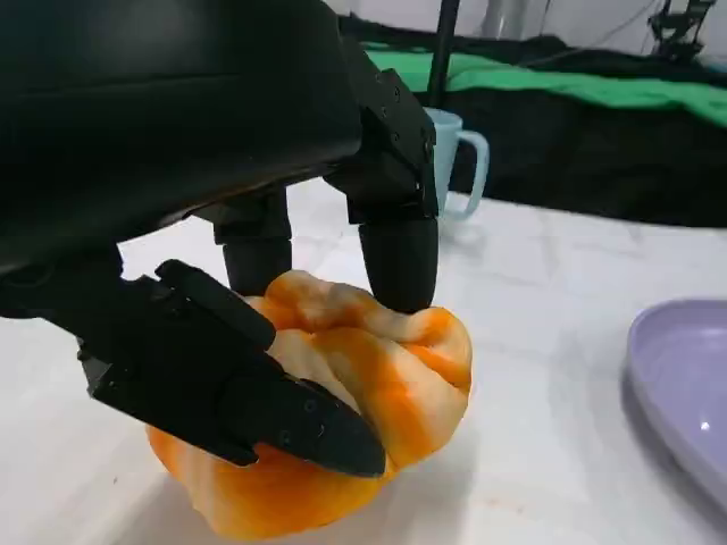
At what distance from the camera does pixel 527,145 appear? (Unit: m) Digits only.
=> 0.633
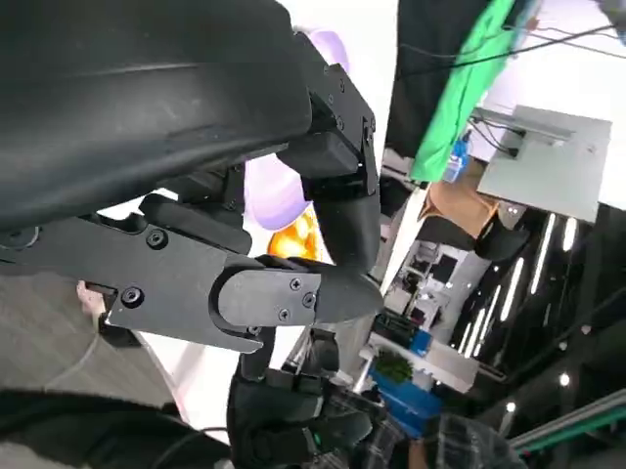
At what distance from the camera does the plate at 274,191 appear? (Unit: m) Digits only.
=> 0.418
